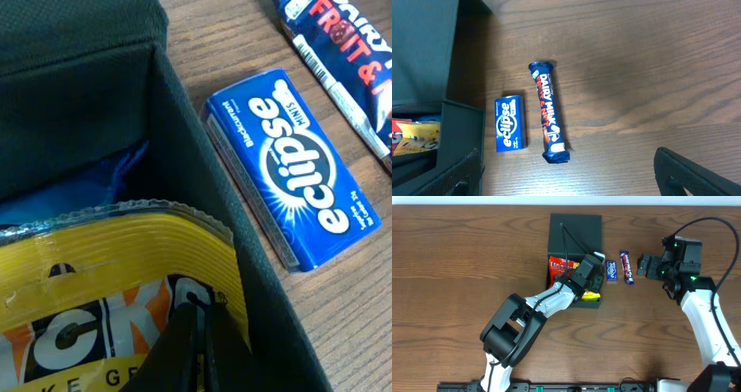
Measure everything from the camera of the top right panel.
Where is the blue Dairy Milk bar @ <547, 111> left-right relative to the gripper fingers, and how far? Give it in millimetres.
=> 24 millimetres to the left
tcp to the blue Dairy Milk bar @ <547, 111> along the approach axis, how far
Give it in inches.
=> Around 5.5 inches
